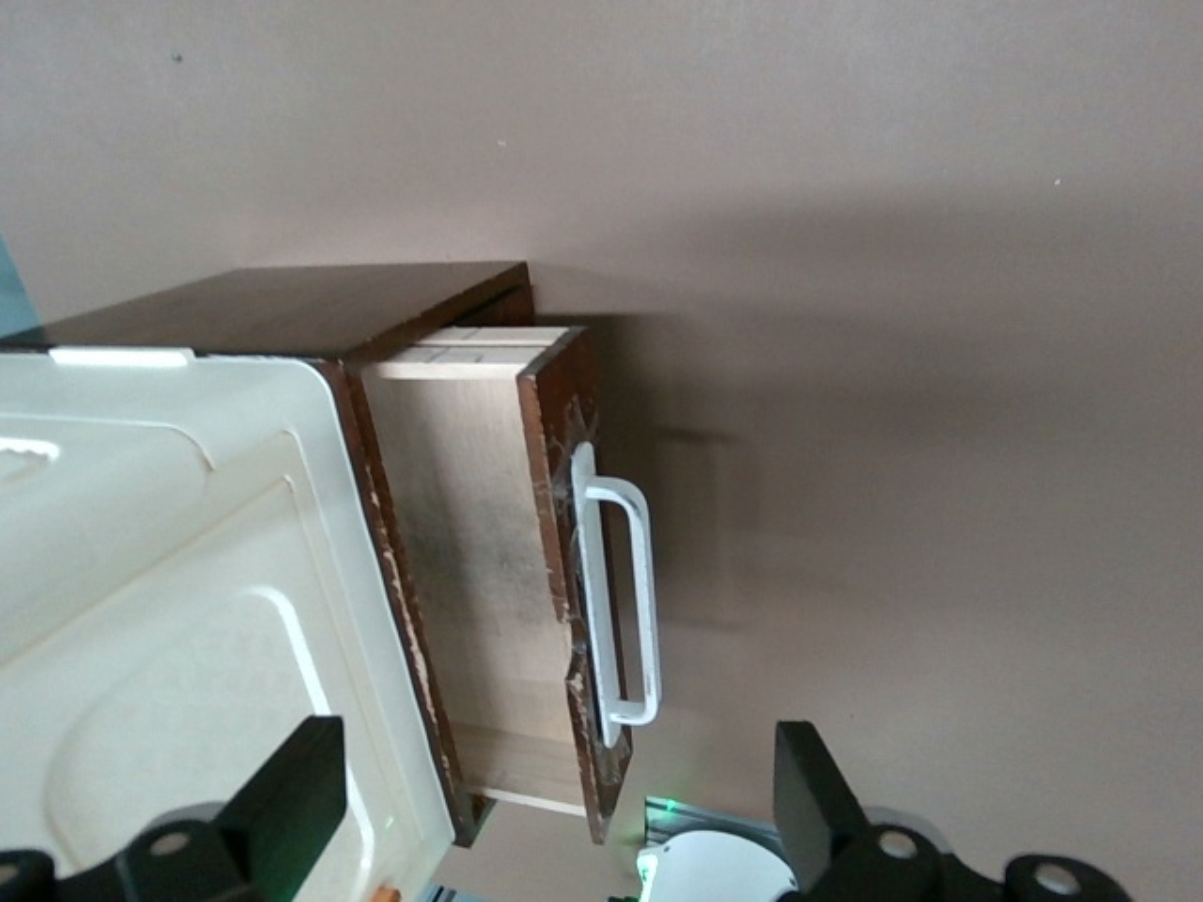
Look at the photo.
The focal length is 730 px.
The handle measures 4 centimeters across.
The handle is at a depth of 39 centimeters.
